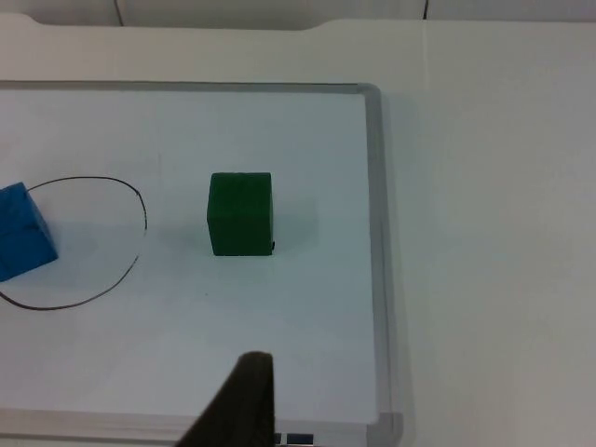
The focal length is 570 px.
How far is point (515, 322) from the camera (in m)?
0.425
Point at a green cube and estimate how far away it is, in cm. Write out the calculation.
Location: (240, 212)
Opposite edges: (240, 172), (240, 255)
Size in the image = 255 - 172 = 83 px
Real size ≈ 6.7 cm
Distance from the camera = focal length × real size / size in the image = 570 × 6.7 / 83 = 46.0 cm
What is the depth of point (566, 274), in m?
0.451
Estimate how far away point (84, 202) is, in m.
0.514
